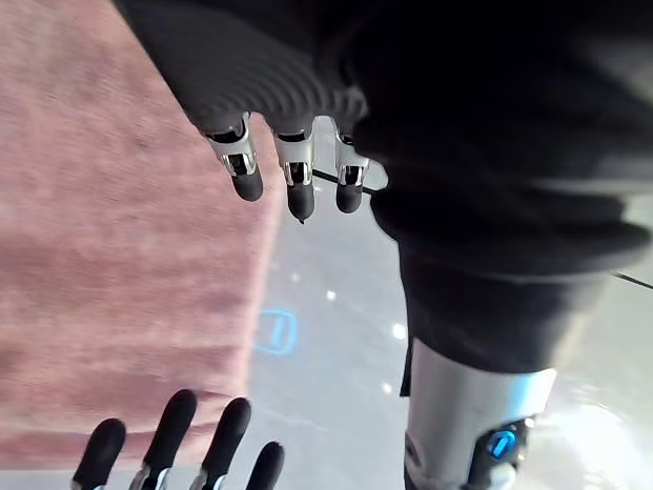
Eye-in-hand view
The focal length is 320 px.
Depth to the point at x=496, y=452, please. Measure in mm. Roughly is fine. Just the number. 76
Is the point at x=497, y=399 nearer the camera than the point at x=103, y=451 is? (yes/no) yes
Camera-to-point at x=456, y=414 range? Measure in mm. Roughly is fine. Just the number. 75
